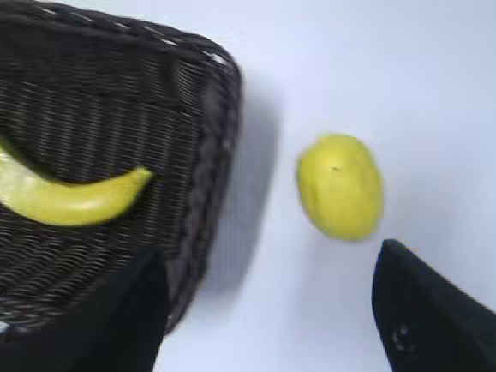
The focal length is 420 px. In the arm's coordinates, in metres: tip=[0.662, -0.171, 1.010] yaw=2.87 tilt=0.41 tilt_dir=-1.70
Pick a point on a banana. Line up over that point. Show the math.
Banana: at (37, 197)
Going straight down, the gripper lands at: (283, 216)
Error right in the image ≈ -0.184 m
Error up in the image ≈ 0.017 m
Image right, in the arm's axes = (cos(yaw), sin(yaw)) = (cos(2.87), sin(2.87)) = (-0.963, 0.268)
Image up, in the arm's axes = (-sin(yaw), cos(yaw)) = (-0.268, -0.963)
Move = error right × image right + error up × image up = -0.184 × (-0.963, 0.268) + 0.017 × (-0.268, -0.963) = (0.173, -0.066) m
Target = tip + move = (0.662, -0.171) + (0.173, -0.066) = (0.835, -0.237) m
Length of the move = √(0.173² + (-0.066)²) = 0.185 m
Lined up before the move (within 0.02 m)? 0.185 ≥ 0.02, so no
